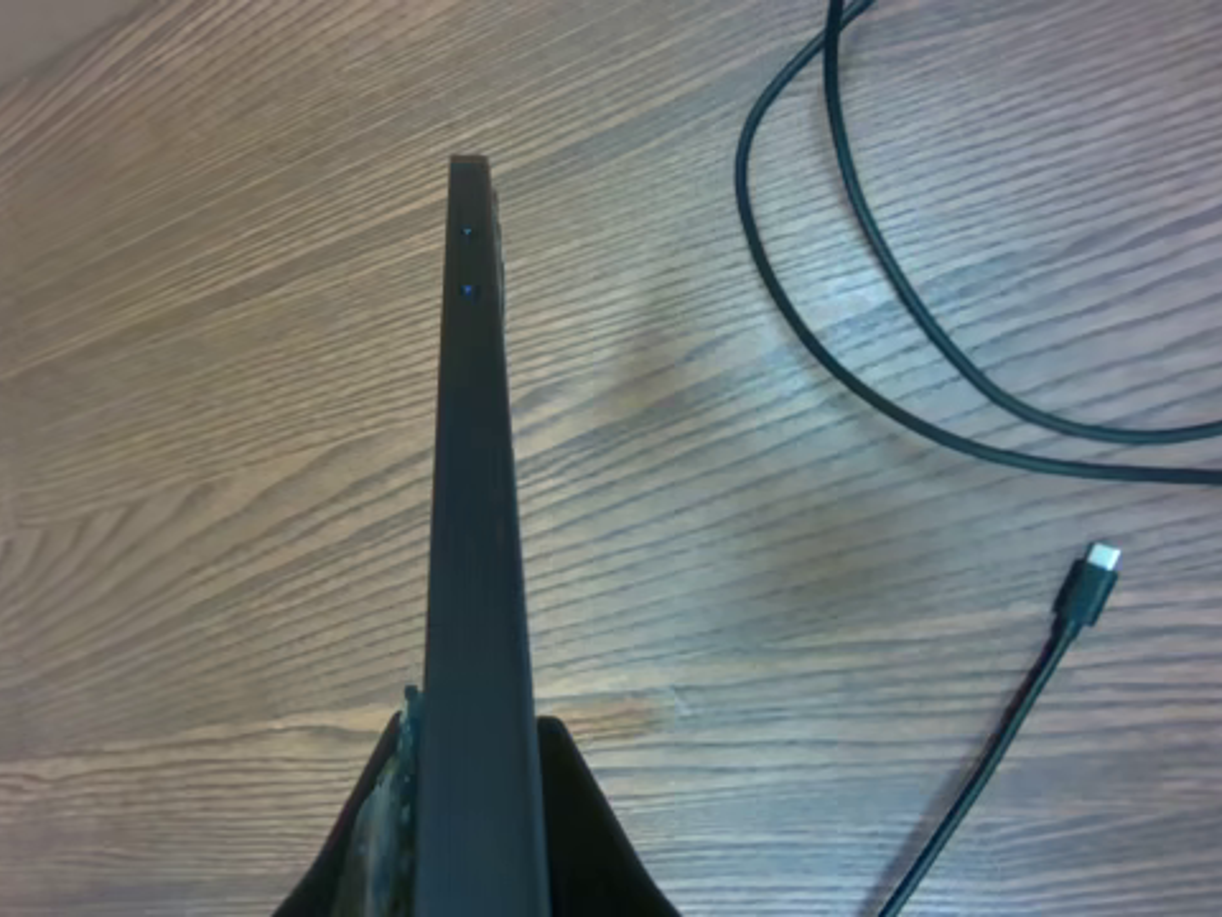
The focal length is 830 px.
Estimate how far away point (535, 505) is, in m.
0.349
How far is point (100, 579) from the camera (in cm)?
43.7
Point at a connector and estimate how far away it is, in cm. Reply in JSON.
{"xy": [1090, 576], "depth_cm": 27.2}
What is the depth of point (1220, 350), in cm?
26.4
